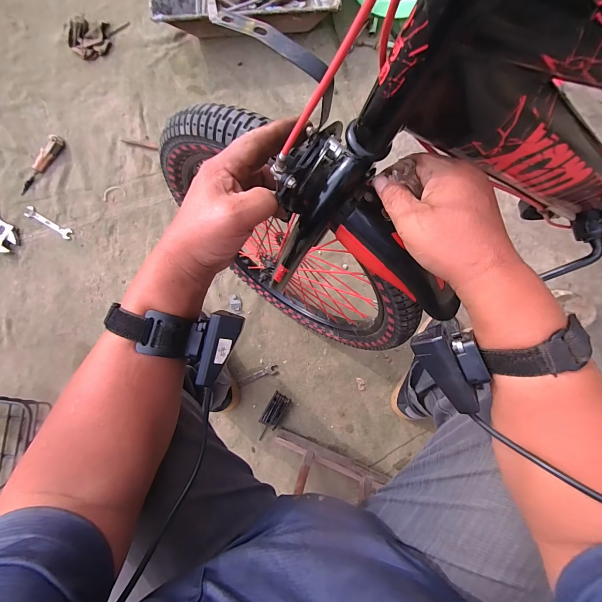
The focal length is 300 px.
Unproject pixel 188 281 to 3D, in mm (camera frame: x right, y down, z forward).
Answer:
(-96, -17, 261)

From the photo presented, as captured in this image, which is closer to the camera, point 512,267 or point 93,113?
point 512,267

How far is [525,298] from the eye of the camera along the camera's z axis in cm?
20.9

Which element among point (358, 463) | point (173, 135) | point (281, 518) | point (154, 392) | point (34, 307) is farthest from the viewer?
point (34, 307)

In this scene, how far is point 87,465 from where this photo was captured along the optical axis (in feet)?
0.729

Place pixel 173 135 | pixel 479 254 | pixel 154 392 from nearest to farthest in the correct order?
pixel 479 254 → pixel 154 392 → pixel 173 135

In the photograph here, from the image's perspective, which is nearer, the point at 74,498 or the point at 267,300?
the point at 74,498

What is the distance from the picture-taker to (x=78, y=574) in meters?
0.188

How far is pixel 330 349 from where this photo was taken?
768 mm

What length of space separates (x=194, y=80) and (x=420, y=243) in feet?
2.959

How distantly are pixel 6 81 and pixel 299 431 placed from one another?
3.977ft

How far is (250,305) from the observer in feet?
2.578

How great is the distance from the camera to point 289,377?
768 mm

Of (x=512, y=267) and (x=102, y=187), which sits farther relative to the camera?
(x=102, y=187)

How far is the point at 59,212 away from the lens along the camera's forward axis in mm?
817

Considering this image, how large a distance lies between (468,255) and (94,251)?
2.991 feet

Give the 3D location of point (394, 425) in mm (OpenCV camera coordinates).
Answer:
(226, 299, 733)

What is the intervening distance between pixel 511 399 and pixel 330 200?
0.717 feet

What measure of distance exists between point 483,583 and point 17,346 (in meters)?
1.069

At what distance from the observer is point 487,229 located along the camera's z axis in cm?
21.6

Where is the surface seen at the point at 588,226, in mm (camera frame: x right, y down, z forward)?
(446, -115, 473)

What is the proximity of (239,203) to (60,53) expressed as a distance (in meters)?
1.037

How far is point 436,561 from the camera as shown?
31.0cm
